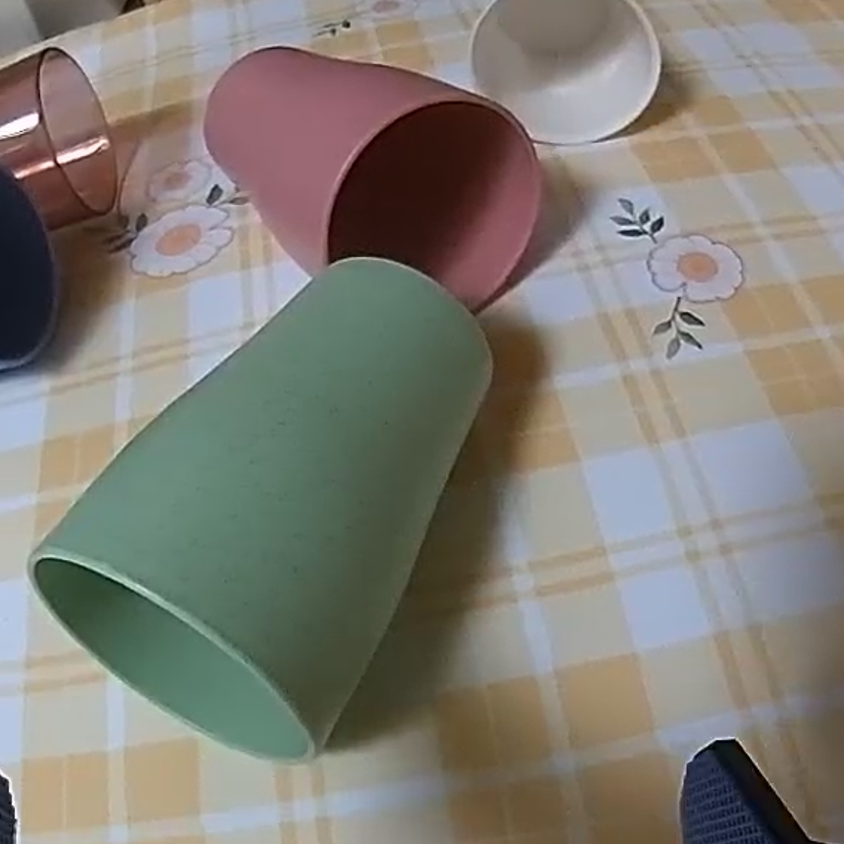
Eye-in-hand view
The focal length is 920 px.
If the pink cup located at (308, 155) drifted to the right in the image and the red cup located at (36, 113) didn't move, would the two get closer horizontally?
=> no
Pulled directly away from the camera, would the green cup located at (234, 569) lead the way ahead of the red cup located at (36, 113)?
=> no
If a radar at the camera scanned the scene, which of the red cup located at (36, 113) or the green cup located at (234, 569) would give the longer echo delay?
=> the red cup
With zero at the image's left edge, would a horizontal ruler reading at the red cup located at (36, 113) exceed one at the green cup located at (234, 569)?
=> no
